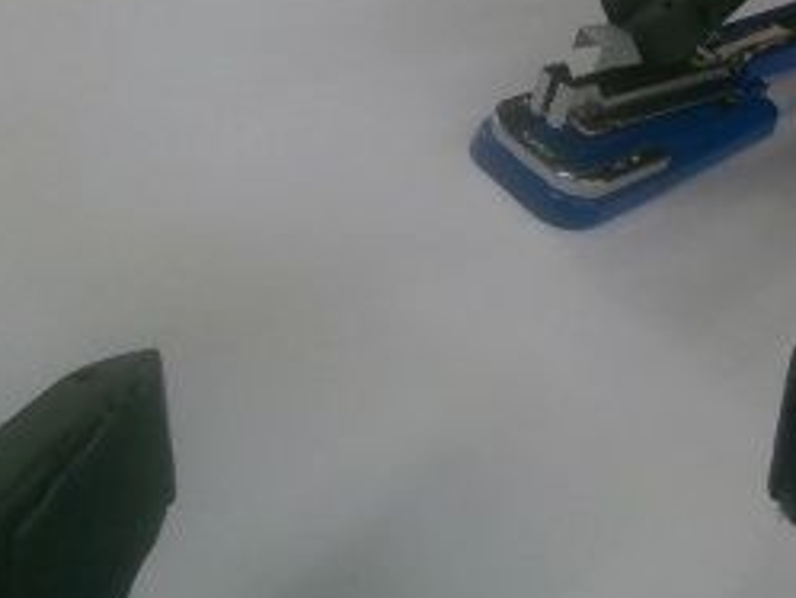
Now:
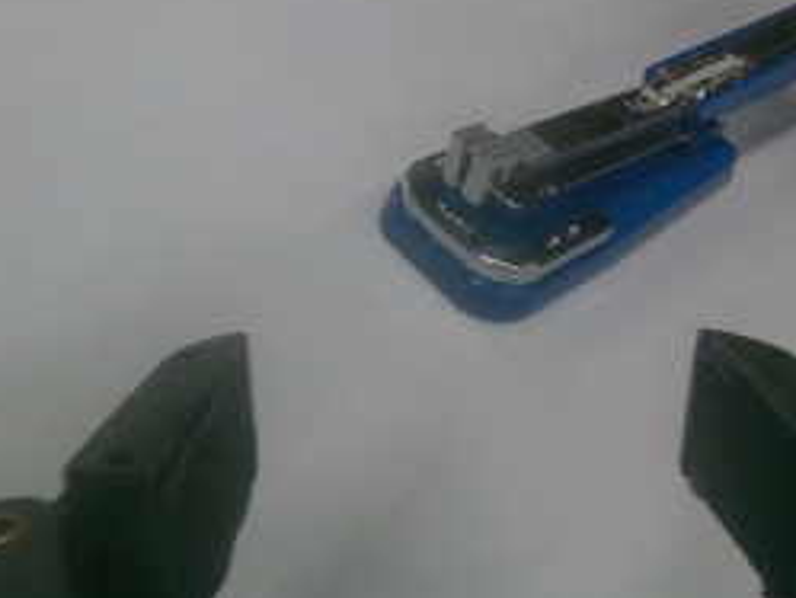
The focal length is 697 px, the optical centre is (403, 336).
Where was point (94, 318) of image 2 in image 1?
[243, 206]
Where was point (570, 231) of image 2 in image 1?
[633, 159]
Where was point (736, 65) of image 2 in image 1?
[782, 34]
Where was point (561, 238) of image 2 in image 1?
[625, 163]
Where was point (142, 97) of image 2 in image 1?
[266, 44]
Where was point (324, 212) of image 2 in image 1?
[422, 140]
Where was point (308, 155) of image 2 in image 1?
[407, 96]
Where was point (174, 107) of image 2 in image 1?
[293, 53]
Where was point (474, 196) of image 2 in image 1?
[556, 122]
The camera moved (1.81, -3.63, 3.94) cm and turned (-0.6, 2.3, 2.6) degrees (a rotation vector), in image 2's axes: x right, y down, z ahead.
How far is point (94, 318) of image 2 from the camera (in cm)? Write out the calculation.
In image 1: (243, 206)
Lens distortion: small
Without the rotation = (243, 206) rotated by (0.6, -2.3, -2.6) degrees = (207, 205)
Disparity in x = 207 - 94 = 113 px
Pixels from centre = 207 - 403 = -196 px
Depth = (focal length * move right - pixels from centre * move ahead) / disparity = (697 * 1.81 - (-196) * 3.94) / 113 = (1261.57 - (-772.24)) / 113 = 2033.81 / 113 = 18.0 cm
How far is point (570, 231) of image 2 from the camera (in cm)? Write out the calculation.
In image 1: (633, 159)
Lens distortion: small
Without the rotation = (633, 159) rotated by (0.6, -2.3, -2.6) degrees = (595, 144)
Disparity in y = 144 - 231 = -87 px
Pixels from centre = 144 - 336 = -192 px
Depth = (focal length * move down - pixels from centre * move ahead) / disparity = (697 * (-3.63) - (-192) * 3.94) / (-87) = (-2530.11 - (-756.48)) / (-87) = -1773.63 / (-87) = 20.4 cm
